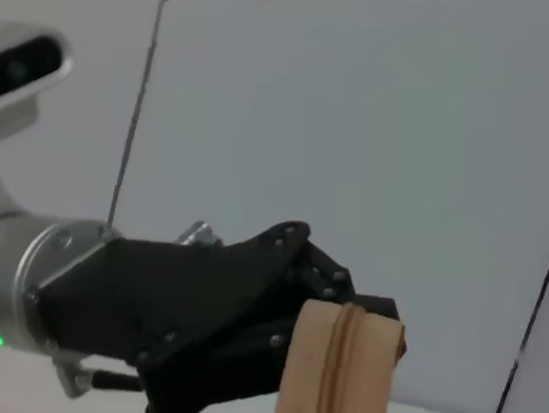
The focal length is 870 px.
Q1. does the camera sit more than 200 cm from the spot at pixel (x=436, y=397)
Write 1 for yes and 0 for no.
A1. 0

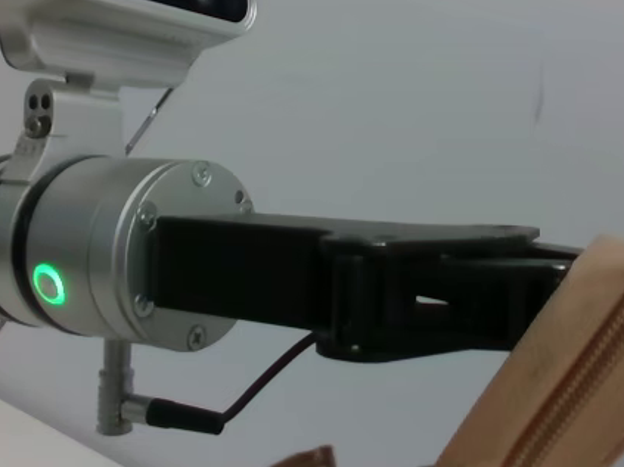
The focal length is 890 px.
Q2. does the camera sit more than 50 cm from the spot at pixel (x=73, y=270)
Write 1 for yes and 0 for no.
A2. 0

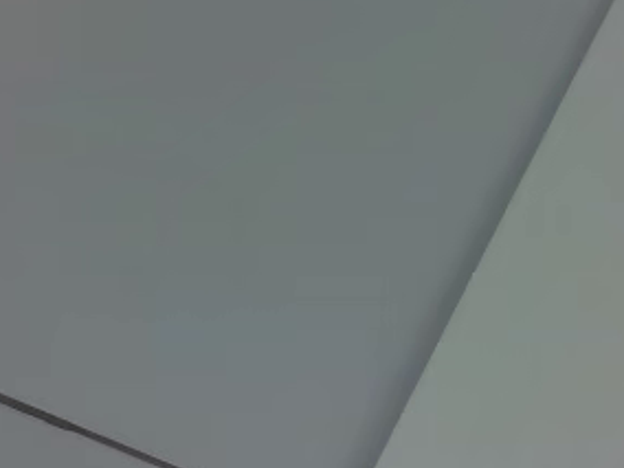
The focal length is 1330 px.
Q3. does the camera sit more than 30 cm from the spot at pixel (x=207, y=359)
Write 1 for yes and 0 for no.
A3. 1

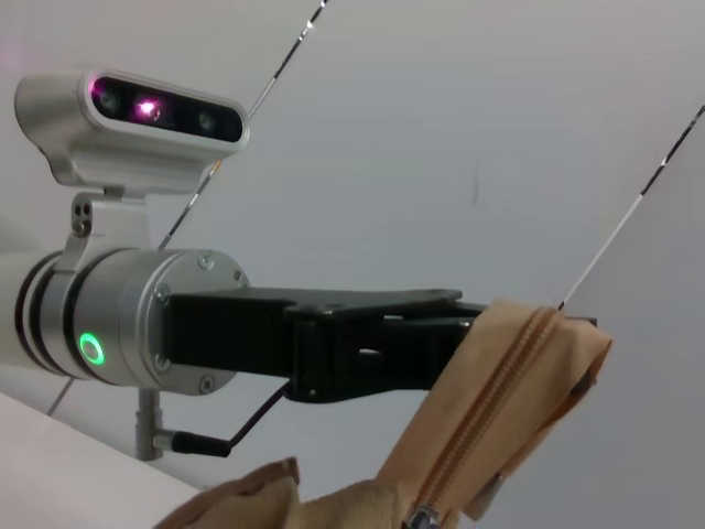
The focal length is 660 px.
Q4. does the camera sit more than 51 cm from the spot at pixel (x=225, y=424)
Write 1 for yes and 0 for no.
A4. 1

